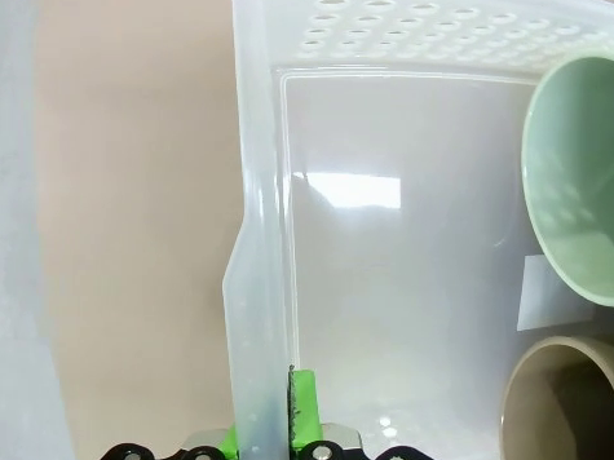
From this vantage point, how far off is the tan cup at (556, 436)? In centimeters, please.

19.8

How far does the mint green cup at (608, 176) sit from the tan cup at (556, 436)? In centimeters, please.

12.9

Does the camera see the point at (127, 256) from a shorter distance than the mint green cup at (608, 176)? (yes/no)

No

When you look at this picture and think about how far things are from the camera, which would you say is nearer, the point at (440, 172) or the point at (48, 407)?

point at (440, 172)

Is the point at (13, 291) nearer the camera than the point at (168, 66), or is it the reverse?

point at (168, 66)

